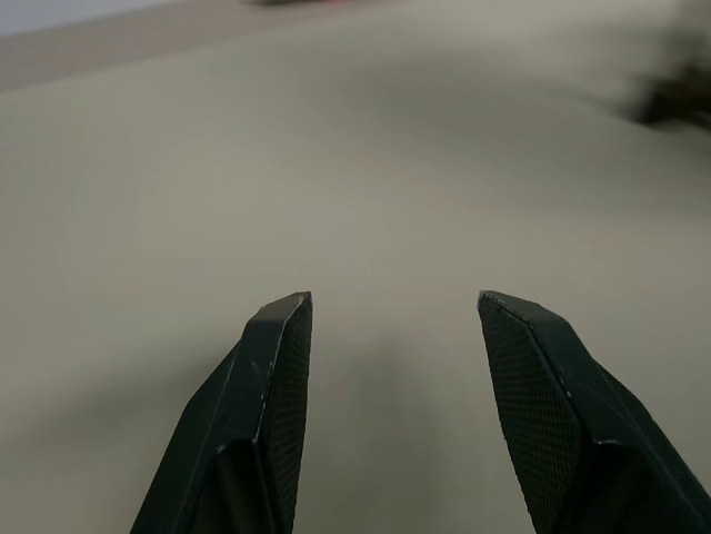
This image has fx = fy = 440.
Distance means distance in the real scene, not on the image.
Going straight from the point at (608, 398) to the point at (520, 329) covers 0.02 metres.
Going straight from the point at (512, 377) to the point at (259, 396) covers 0.05 metres.
Going straight from the point at (636, 426) to the point at (503, 423) covers 0.03 metres.
From the viewpoint of this photo, the point at (503, 397) is 0.09 metres away.
The depth at the point at (608, 398) is 0.06 metres.
The camera's distance to the point at (503, 423) is greater than its distance to the point at (636, 426) by 0.03 metres.
